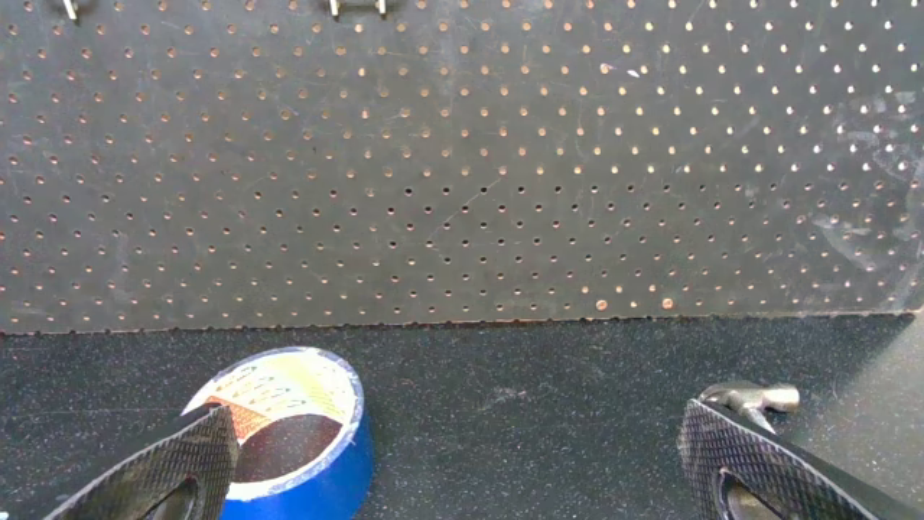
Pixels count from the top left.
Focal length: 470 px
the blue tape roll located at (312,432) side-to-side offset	left: 8.9 cm
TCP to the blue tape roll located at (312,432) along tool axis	12.4 cm
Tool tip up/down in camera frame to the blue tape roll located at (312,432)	down
